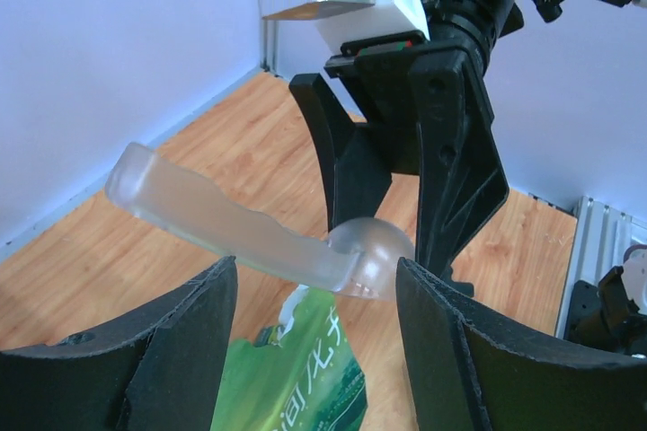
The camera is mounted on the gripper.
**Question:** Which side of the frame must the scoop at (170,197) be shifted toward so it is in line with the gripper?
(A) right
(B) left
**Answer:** A

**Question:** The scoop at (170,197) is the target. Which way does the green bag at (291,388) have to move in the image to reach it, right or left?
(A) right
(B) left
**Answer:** B

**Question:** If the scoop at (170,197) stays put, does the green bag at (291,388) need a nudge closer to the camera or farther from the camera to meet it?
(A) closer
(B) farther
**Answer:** A

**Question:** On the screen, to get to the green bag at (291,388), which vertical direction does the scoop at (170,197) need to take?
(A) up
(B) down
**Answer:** B

